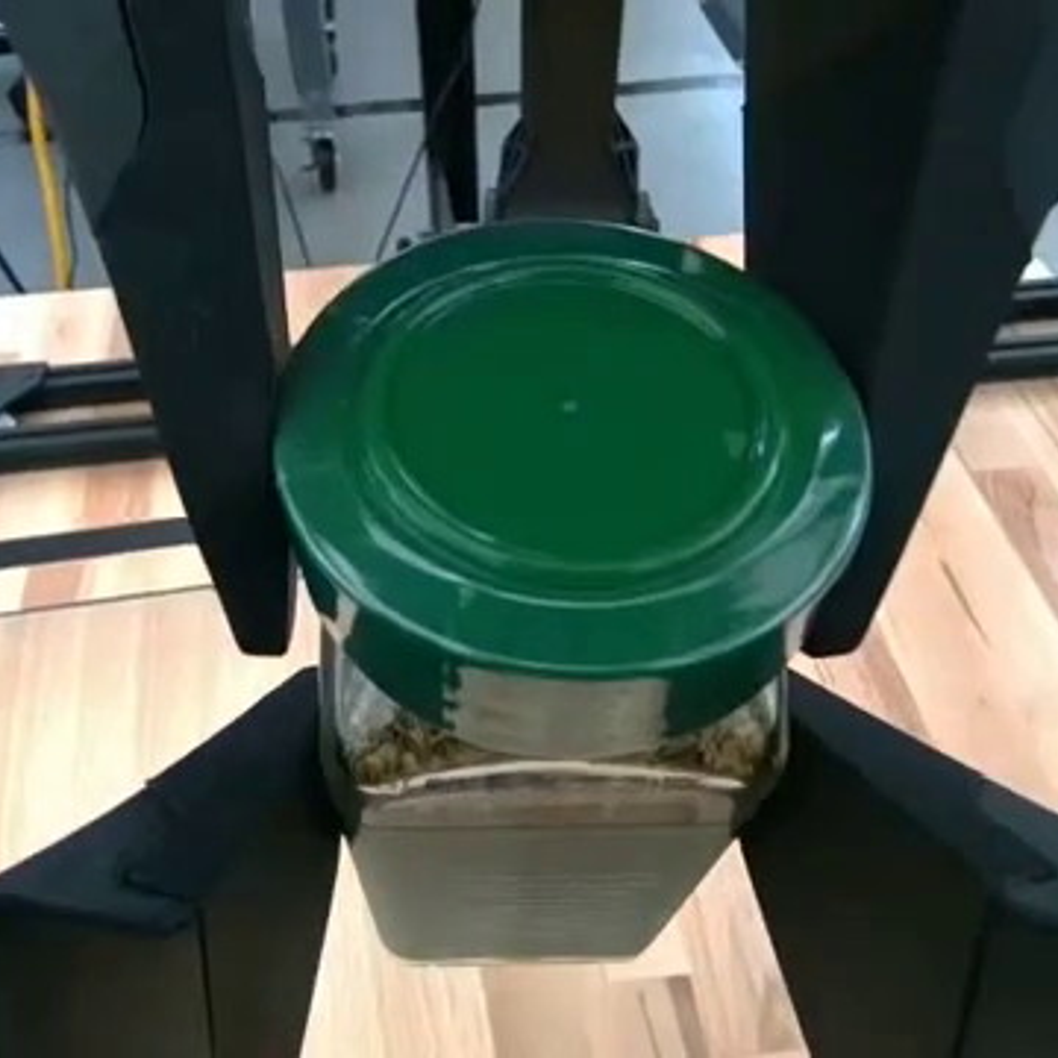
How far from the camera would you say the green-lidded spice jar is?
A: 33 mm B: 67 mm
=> B
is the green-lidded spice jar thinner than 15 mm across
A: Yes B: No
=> B
